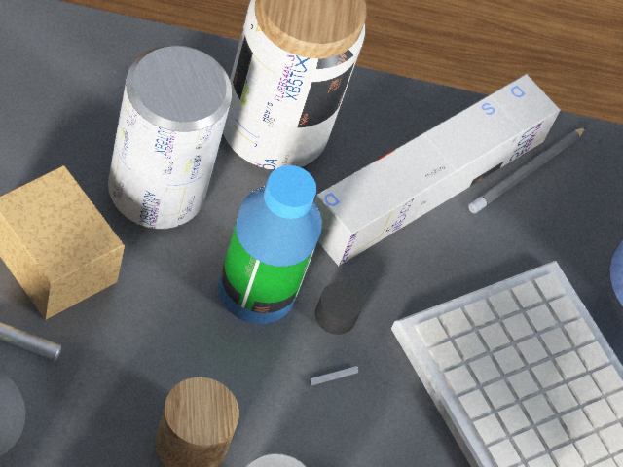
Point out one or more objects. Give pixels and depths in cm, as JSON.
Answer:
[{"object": "can", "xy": [167, 135], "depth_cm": 106.8}, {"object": "cylinder", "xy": [197, 424], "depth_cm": 104.1}]

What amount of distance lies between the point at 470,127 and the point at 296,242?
20.1cm

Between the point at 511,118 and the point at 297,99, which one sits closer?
the point at 297,99

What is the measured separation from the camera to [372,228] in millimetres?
1160

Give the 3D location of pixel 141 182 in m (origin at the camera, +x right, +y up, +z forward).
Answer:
(-0.109, 0.033, 1.117)

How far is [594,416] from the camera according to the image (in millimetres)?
1133

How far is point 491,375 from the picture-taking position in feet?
3.72

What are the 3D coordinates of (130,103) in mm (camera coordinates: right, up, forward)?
(-111, 80, 1069)

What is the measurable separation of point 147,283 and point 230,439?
0.456 feet

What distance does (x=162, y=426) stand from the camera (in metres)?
1.05

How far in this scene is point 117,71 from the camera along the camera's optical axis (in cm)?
122.5

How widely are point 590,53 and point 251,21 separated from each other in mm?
1498

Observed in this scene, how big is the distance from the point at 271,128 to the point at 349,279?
11.4 cm

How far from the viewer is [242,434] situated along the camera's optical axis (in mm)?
1096

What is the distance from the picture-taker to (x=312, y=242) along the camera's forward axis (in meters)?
1.07

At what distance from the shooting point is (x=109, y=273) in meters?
1.12

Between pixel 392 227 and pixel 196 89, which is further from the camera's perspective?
pixel 392 227
